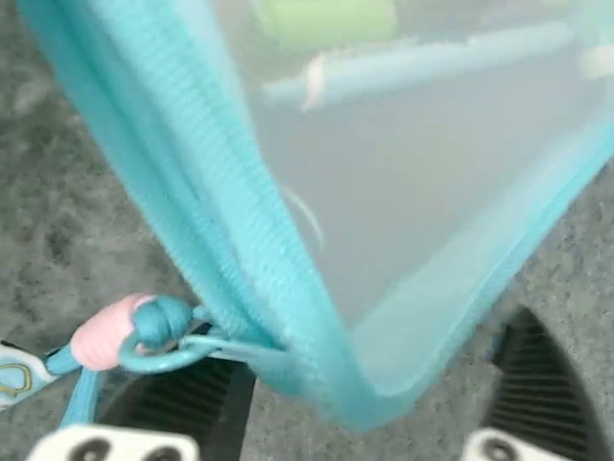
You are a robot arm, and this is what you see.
Operator: For the log: distance between the spot at x=434, y=73 and the pink bead seen at x=105, y=331 in m? No need to be exact. Leave out the unit.
Robot: 0.15
Operator: For the log: distance between the spot at x=278, y=84 and the spot at x=455, y=91 in m? No need to be exact. Leave out the unit.
Robot: 0.07
Operator: For the log: distance between the spot at x=293, y=420 and the spot at x=518, y=182 in m? No need to be exact. Leave out the unit.
Robot: 0.13
Operator: For the log: distance between the spot at x=86, y=133 and the spot at x=11, y=416 in m? No need to be exact. Leave out the unit.
Robot: 0.10
Operator: Depth comparison between the spot at x=11, y=416 and the pink bead seen at x=105, y=331: which is farther?
Robot: spot at x=11, y=416
Operator: the spot at x=293, y=420 vs the spot at x=278, y=84, which is further away
Robot: spot at x=293, y=420
Operator: farther from camera: the spot at x=86, y=133 or the spot at x=434, y=73?
Robot: spot at x=434, y=73
Operator: Along the viewing direction, how far away is the spot at x=518, y=182 in m? No need to be exact. Leave out the unit.
Robot: 0.18
